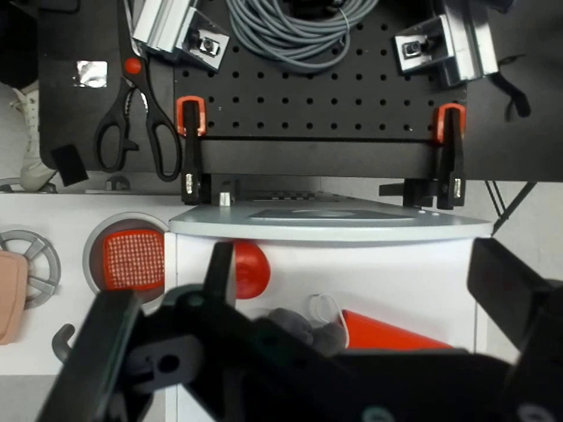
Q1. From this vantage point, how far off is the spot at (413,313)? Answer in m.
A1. It's 0.345 meters away.

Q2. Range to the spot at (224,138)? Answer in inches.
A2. It's about 17.8 inches away.

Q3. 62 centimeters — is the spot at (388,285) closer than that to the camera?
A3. yes

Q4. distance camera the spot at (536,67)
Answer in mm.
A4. It's about 474 millimeters away.

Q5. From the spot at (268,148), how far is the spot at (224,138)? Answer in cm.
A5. Around 4.8 centimeters.

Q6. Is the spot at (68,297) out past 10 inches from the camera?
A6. yes

